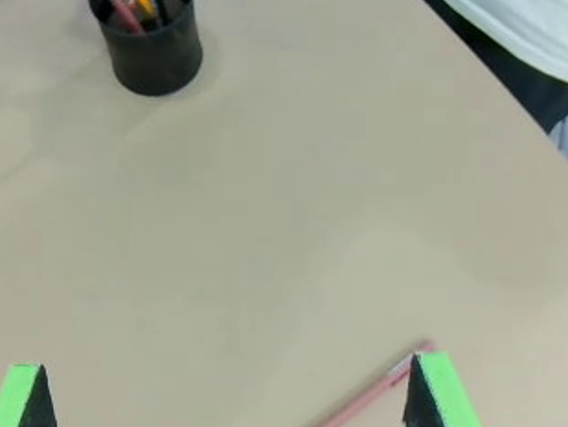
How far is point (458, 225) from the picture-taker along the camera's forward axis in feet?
1.778

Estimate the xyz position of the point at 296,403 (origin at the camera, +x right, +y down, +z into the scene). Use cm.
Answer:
(1.1, 14.4, 49.2)

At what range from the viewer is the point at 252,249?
52.9cm

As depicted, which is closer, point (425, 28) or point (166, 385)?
point (166, 385)

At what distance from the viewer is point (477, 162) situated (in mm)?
560

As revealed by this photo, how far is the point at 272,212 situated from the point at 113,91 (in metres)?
0.179

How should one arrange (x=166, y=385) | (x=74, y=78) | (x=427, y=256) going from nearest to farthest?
1. (x=166, y=385)
2. (x=427, y=256)
3. (x=74, y=78)

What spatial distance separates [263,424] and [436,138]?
0.277 m

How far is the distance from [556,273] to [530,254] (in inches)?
1.10

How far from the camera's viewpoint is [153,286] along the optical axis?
516 mm

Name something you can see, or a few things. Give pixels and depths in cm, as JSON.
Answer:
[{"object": "holder", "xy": [153, 34], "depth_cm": 48.7}]

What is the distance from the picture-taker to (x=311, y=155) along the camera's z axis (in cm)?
55.6

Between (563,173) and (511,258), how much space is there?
96 millimetres

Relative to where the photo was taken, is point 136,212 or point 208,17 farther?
point 208,17

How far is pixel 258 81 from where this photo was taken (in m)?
0.576

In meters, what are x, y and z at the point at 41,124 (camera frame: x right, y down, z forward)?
(-0.212, -0.078, 0.555)

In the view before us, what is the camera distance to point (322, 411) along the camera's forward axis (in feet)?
1.614

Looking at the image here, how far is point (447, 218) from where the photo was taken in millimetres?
544
